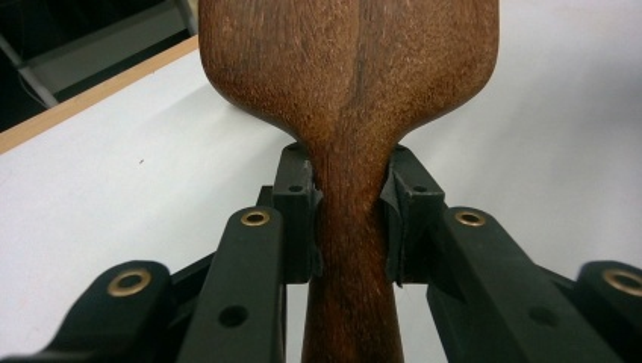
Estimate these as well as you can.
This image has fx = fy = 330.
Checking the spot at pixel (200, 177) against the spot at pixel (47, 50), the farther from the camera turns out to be the spot at pixel (47, 50).
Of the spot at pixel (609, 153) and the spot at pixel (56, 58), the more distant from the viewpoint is the spot at pixel (56, 58).
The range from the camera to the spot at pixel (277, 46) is 9 centimeters.
